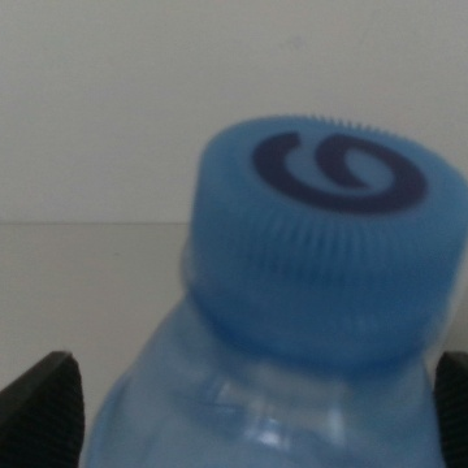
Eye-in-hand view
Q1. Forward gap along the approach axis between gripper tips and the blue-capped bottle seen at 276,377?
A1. 13.3 cm

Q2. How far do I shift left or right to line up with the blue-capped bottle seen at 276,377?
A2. 1.5 cm right

